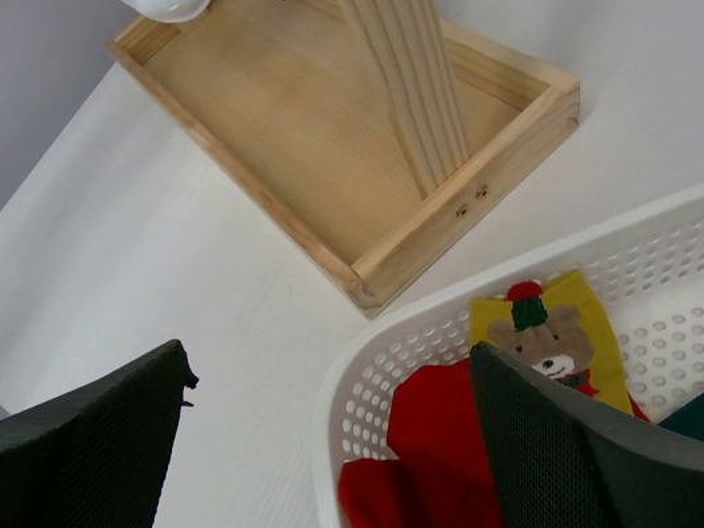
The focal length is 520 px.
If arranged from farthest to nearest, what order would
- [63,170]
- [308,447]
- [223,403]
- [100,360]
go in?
1. [63,170]
2. [100,360]
3. [223,403]
4. [308,447]

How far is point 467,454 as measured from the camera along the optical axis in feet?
0.941

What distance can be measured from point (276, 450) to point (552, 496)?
319 mm

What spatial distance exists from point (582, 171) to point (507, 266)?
15.7 centimetres

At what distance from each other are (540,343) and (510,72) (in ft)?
0.786

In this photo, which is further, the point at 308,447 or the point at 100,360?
the point at 100,360

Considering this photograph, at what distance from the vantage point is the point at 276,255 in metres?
0.476

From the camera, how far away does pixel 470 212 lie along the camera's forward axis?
399 millimetres

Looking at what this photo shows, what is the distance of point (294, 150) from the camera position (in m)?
0.529

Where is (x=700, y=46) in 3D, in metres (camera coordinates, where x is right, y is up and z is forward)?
(0.272, 0.170, 0.421)

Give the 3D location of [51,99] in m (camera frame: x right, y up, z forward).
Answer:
(-0.431, 0.236, 0.737)

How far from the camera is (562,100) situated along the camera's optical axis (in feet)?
1.270

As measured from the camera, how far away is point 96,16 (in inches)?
30.17

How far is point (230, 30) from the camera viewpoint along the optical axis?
0.685 meters

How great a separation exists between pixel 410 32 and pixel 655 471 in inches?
10.65

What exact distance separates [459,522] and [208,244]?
1.125 feet

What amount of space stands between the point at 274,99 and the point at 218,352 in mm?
292

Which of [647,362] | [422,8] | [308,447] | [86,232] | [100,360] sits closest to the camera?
[422,8]

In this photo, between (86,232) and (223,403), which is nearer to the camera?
(223,403)

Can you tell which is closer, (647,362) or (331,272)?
(647,362)

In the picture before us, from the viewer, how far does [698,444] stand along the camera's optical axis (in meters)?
0.078

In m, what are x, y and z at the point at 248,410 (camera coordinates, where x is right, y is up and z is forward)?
(-0.083, -0.117, 0.409)

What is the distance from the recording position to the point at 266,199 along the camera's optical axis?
448mm
